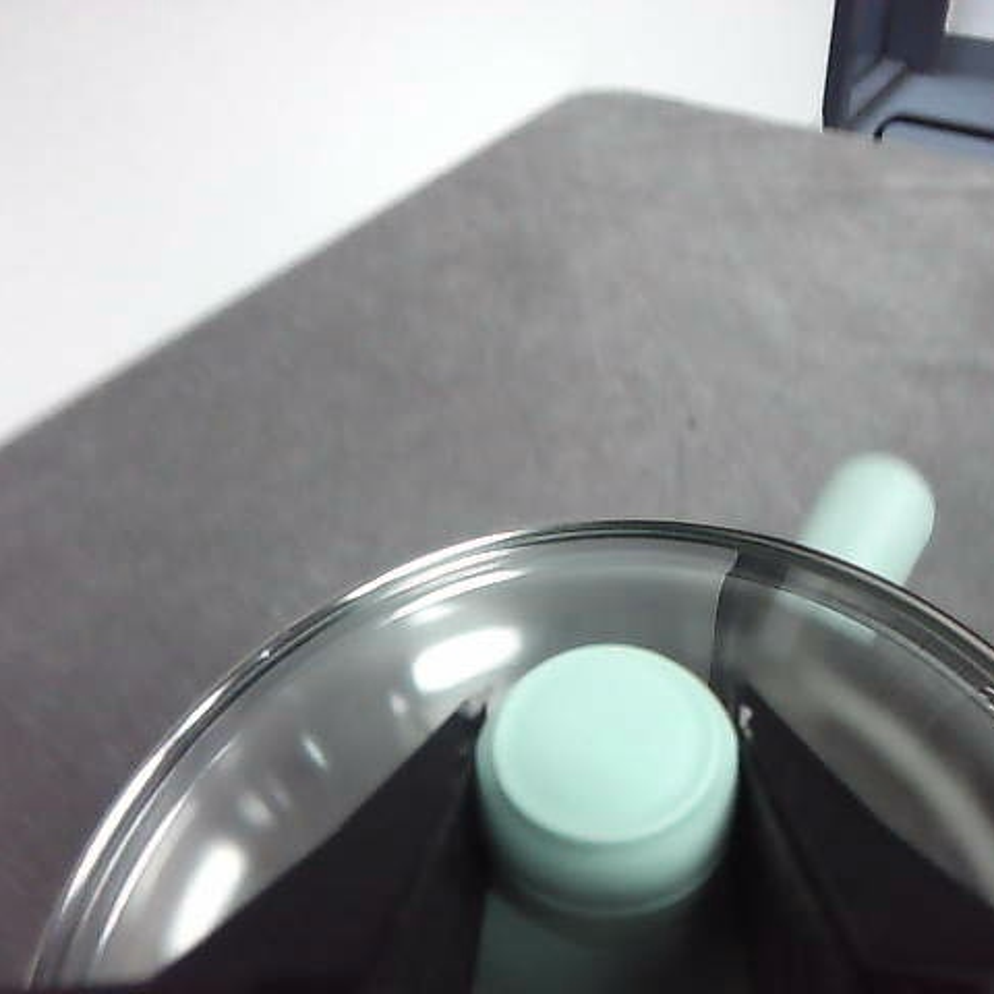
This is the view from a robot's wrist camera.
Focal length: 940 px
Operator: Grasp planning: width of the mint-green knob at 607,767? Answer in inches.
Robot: approximately 1.0 in
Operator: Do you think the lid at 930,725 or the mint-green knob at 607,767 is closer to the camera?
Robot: the mint-green knob
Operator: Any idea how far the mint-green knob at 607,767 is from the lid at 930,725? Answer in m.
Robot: approximately 0.082 m
